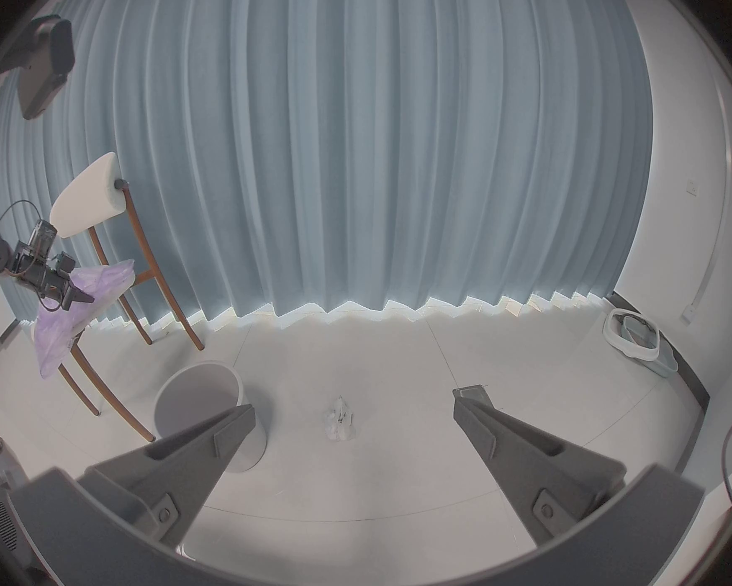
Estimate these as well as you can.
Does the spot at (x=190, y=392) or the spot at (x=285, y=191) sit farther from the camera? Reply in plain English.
That would be the spot at (x=285, y=191).

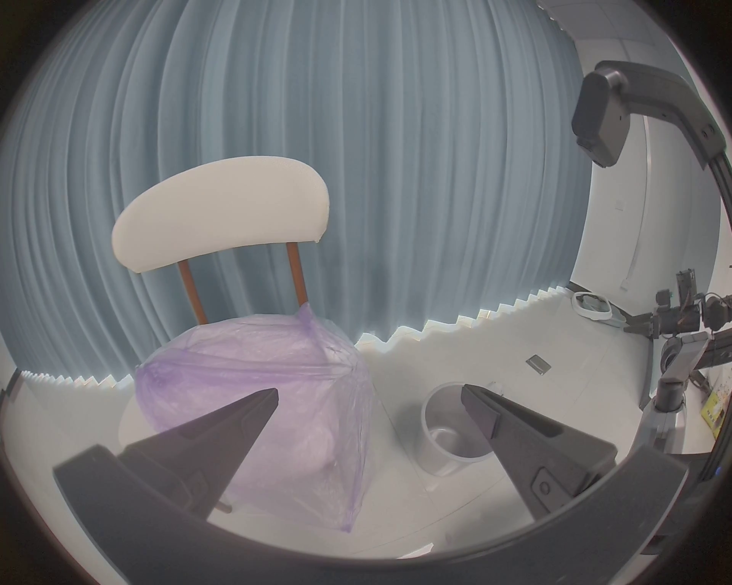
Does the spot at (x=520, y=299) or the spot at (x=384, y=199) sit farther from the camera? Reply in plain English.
That would be the spot at (x=520, y=299).

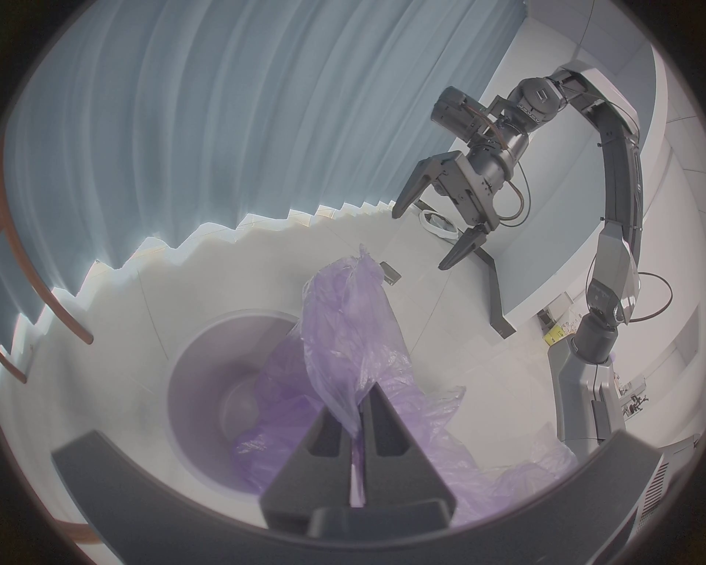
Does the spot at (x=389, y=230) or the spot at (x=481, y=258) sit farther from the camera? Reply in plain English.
That would be the spot at (x=481, y=258).

